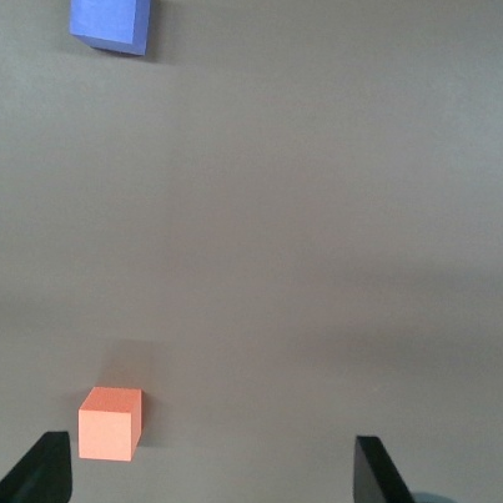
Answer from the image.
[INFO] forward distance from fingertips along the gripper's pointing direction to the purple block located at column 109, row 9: 31.6 cm.
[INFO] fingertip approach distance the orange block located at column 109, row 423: 36.9 cm.
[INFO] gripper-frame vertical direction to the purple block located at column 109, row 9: Up.
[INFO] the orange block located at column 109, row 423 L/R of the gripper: Left.
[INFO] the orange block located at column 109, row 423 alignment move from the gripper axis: 14.5 cm left / 16.0 cm down.
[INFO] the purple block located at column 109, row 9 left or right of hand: Left.
